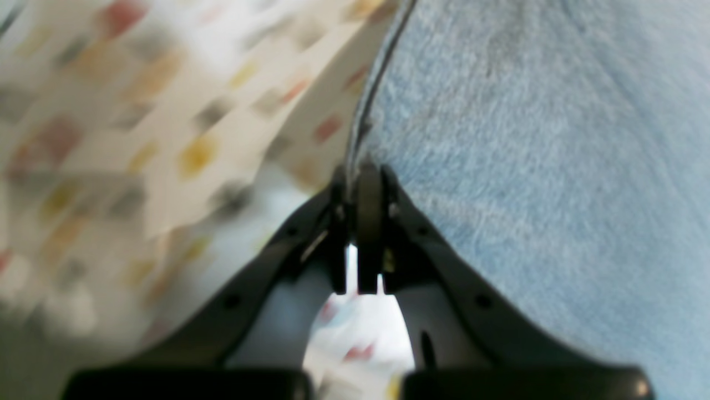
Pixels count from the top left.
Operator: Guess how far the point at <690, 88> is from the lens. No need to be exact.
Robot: 18 centimeters
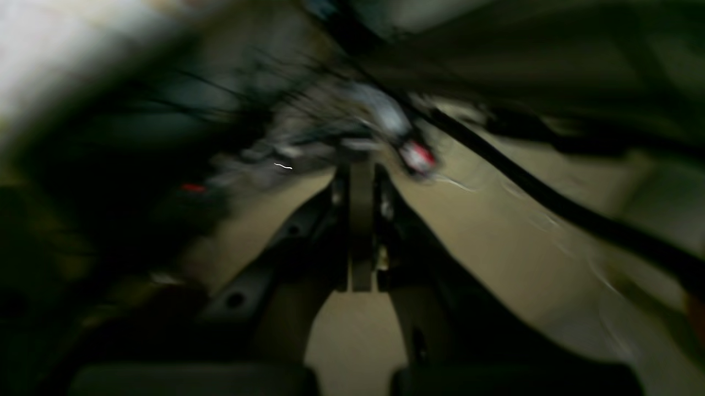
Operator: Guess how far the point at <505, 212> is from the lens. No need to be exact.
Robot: 101 centimeters
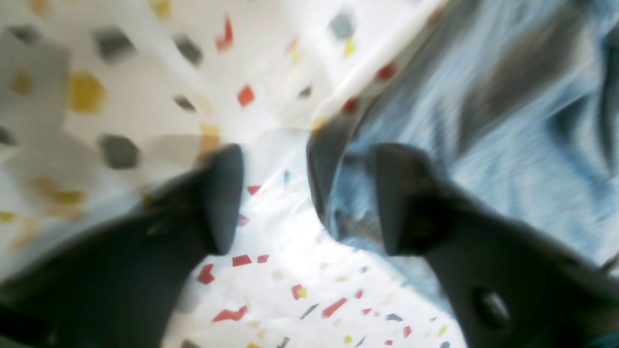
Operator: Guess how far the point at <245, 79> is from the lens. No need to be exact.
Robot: 12 centimeters
